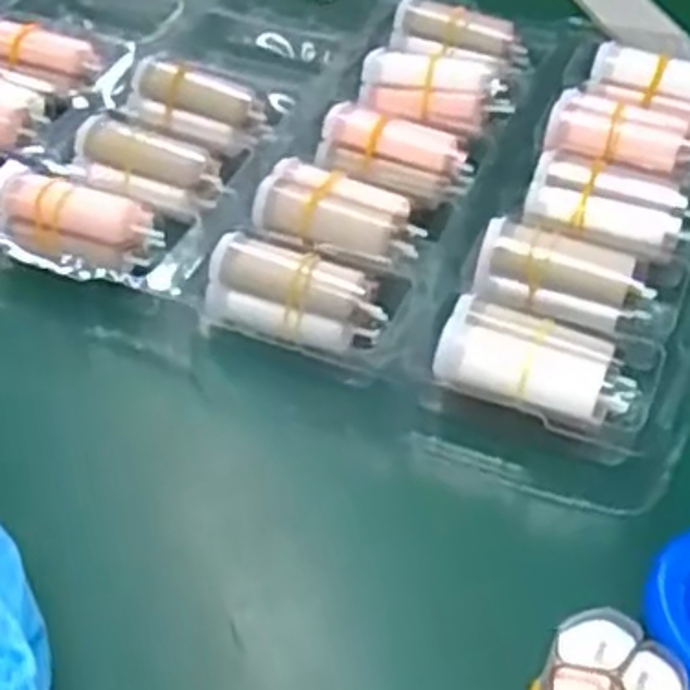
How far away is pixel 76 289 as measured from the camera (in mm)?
449

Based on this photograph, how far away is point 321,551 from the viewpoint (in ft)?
1.221

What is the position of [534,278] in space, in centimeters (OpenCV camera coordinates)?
(7.7, -2.7, 44.1)

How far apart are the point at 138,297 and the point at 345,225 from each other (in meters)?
0.092

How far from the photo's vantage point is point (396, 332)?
16.72 inches

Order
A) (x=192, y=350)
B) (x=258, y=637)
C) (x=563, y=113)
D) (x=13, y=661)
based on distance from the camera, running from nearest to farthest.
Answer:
(x=13, y=661)
(x=258, y=637)
(x=192, y=350)
(x=563, y=113)

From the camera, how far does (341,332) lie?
0.427 meters

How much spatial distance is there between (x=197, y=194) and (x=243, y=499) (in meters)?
0.163

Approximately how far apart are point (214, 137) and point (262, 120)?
28 mm

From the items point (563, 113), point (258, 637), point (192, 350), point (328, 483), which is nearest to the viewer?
point (258, 637)

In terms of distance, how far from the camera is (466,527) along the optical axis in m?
0.383

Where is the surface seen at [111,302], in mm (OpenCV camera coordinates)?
(-98, -18, 448)

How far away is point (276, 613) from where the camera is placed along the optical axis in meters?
0.359

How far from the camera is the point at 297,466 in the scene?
1.303 feet

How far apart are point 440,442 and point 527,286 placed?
0.260 feet

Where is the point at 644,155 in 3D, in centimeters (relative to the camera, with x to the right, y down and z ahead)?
(13.9, -8.8, 49.9)

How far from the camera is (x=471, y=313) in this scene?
406 millimetres

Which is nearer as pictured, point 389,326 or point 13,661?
point 13,661

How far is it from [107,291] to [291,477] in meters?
0.119

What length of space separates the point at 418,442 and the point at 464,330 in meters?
0.045

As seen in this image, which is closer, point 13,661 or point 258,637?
point 13,661

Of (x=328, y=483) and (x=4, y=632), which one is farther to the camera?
(x=328, y=483)

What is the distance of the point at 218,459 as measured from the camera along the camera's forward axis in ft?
1.317
